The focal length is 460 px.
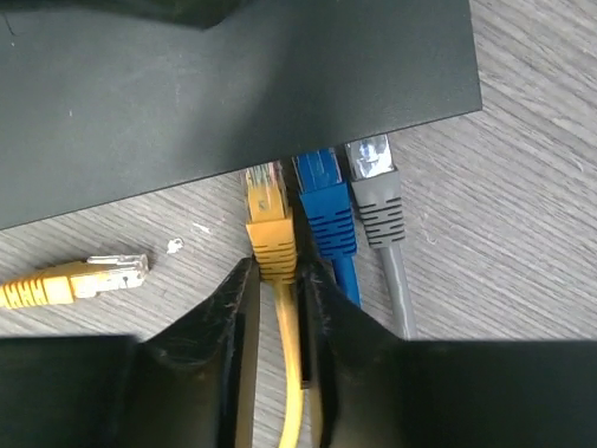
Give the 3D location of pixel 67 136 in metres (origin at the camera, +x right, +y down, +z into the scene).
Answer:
(-0.058, -0.022, 0.114)

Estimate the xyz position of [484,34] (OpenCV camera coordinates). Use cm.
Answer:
(5.2, -5.3, 12.9)

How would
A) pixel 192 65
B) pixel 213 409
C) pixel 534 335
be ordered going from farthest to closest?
pixel 534 335 → pixel 192 65 → pixel 213 409

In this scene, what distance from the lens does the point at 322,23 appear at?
0.346 ft

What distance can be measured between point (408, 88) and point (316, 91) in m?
0.022

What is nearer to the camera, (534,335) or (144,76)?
(144,76)

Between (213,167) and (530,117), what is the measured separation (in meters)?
0.093

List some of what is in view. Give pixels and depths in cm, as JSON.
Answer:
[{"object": "blue plug", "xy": [324, 208], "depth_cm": 12.8}, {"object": "loose yellow plug", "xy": [88, 277], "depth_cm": 14.2}, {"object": "grey plug", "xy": [376, 196], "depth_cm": 12.8}]

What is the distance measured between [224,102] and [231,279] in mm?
45

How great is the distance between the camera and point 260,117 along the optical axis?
4.44 inches

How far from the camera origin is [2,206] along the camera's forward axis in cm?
11.9

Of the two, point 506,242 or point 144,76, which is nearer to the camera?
point 144,76

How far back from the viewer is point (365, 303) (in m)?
0.156

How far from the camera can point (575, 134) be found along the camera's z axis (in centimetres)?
13.8

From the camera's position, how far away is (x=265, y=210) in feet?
0.425

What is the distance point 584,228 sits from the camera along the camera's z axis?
0.484ft

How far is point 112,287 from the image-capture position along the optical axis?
0.145m

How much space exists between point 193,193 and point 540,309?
121 mm
